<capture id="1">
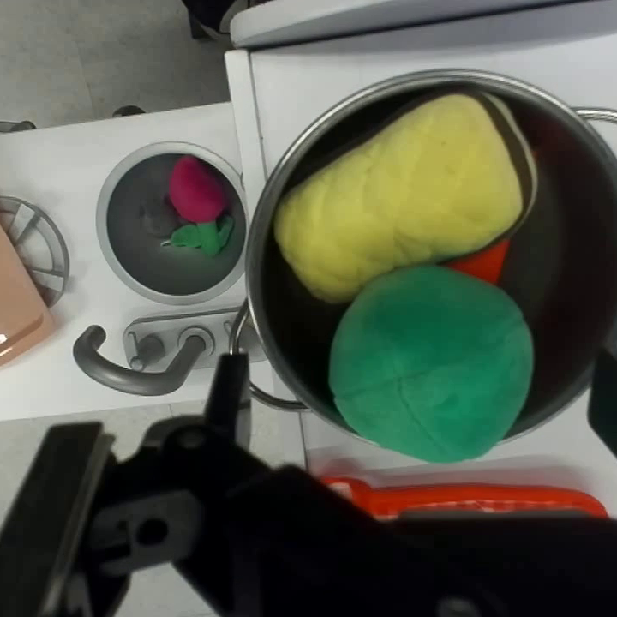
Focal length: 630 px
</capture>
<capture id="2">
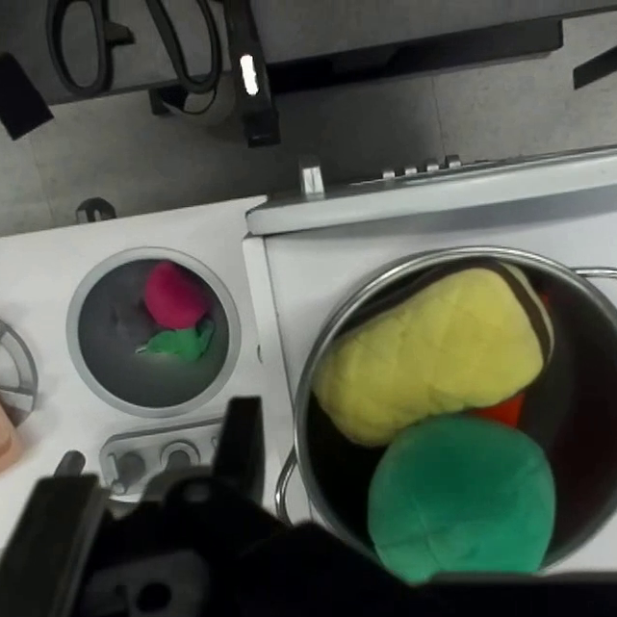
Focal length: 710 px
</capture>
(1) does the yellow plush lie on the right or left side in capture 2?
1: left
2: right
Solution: 2
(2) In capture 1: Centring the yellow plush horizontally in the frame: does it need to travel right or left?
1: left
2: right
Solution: 1
